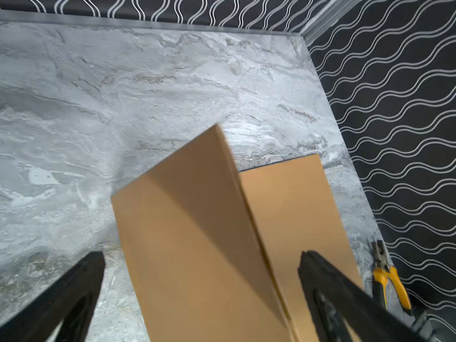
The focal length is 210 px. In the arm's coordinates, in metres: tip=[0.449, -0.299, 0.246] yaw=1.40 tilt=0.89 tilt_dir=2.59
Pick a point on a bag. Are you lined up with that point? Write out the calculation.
Bag: at (195, 245)
Going straight down, the gripper lands at: (150, 243)
Offset right in the picture: about 0.022 m
Offset up in the picture: about 0.002 m
Picture right, in the arm's axes = (cos(yaw), sin(yaw)) = (cos(1.40), sin(1.40)) = (0.170, 0.985)
Picture up, in the arm's axes = (-sin(yaw), cos(yaw)) = (-0.985, 0.170)
Move = offset right * picture right + offset up * picture up = 0.022 * (0.170, 0.985) + 0.002 * (-0.985, 0.170) = (0.002, 0.022) m
Target = tip + move = (0.449, -0.299) + (0.002, 0.022) = (0.451, -0.277) m
Distance to move = sqrt(0.002^2 + 0.022^2) = 0.022 m
Lined up (within 0.02 m)? 0.022 >= 0.02, so no
